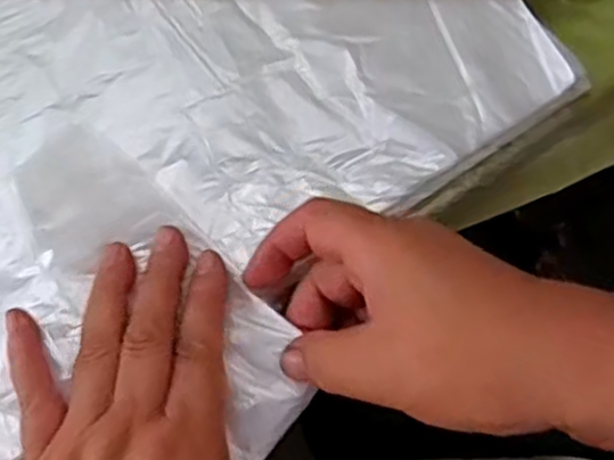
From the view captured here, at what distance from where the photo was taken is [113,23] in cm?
38.6

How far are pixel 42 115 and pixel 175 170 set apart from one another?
75 millimetres

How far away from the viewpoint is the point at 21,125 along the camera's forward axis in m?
0.37

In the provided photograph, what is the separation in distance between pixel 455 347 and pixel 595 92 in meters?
0.20

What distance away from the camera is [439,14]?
40.6cm

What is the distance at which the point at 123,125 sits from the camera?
0.37m

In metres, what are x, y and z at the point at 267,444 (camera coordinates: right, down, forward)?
(-0.018, 0.089, 0.335)

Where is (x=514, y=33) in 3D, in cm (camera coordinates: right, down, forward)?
(10.8, -10.4, 40.2)

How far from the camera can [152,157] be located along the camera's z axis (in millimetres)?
372

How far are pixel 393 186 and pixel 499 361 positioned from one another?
121 mm

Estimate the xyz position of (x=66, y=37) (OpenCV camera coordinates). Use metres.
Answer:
(-0.127, -0.102, 0.384)

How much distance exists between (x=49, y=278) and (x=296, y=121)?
0.468 ft

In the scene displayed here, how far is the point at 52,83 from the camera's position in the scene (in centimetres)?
37.9

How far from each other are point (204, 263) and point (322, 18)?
0.15 m

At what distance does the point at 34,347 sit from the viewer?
1.089 feet

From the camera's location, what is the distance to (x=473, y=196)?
580mm

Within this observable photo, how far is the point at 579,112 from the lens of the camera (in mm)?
411
